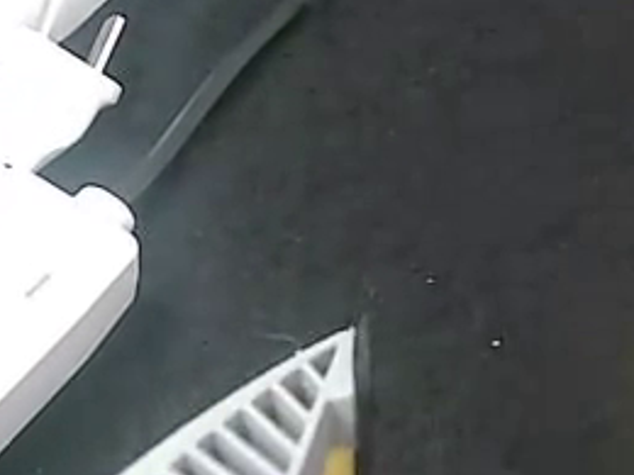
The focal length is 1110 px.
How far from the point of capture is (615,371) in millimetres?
196

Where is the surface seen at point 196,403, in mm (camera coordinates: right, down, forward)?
(-20, 28, 197)

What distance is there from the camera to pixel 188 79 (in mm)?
234

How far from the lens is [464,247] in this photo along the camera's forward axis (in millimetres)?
211

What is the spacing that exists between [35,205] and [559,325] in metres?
0.094

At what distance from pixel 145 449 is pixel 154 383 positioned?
1.2cm

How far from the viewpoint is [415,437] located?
0.192 metres

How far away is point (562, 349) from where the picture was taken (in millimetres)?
199

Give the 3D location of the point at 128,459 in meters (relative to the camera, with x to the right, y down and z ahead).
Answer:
(-0.031, 0.036, 0.193)

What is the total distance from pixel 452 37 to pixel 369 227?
52 mm

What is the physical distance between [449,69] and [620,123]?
0.038 metres

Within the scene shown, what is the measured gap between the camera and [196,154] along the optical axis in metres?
0.224

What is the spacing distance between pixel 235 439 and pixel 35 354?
0.267ft

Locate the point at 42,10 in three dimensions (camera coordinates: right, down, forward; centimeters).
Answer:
(-5.3, -4.4, 22.3)

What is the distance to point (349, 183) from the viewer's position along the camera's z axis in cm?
21.9

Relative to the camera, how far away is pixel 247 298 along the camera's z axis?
0.207 m

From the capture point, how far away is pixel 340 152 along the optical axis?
0.223 m
